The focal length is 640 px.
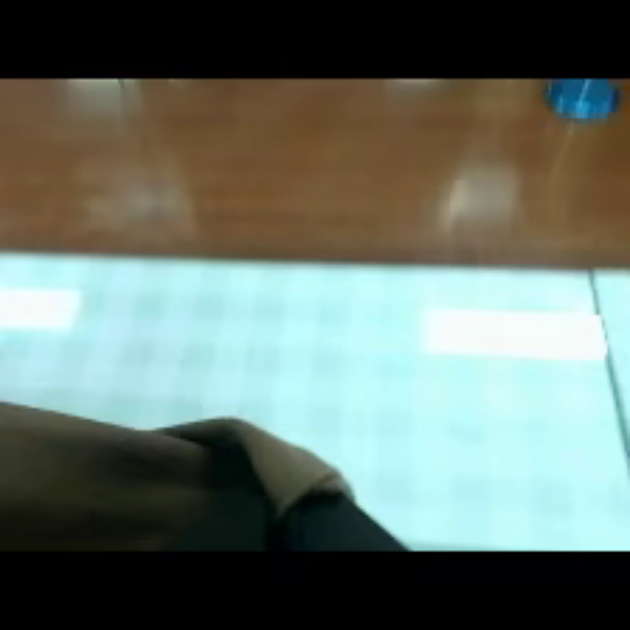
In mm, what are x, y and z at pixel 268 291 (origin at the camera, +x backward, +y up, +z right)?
(-808, 74, -6)

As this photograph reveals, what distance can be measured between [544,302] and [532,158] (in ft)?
0.813

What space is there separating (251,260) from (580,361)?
0.410 meters

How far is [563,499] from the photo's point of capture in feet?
2.096

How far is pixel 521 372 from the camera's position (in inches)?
28.25

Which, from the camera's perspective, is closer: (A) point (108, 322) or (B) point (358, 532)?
(B) point (358, 532)

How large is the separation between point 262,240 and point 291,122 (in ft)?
0.775

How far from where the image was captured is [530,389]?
27.73 inches

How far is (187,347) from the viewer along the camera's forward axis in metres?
0.773

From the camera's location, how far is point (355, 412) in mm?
709

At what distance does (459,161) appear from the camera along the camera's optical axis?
2.962ft

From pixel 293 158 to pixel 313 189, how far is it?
0.069 metres

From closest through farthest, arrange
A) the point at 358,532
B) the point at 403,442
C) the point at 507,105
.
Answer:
the point at 358,532 < the point at 403,442 < the point at 507,105

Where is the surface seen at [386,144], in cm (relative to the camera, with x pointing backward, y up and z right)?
(-93.3, 29.7, 16.4)

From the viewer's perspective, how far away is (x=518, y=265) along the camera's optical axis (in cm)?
79.8

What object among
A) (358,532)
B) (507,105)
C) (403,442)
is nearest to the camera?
(358,532)

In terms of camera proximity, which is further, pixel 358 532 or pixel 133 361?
pixel 133 361

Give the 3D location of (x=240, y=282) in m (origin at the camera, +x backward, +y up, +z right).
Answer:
(-0.820, 0.086, -0.042)

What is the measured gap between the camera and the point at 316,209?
877 mm

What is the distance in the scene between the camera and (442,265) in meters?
0.807

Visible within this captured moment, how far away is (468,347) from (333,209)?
0.272 m

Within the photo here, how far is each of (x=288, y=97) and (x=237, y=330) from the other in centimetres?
44.0

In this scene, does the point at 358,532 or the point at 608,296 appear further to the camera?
the point at 608,296
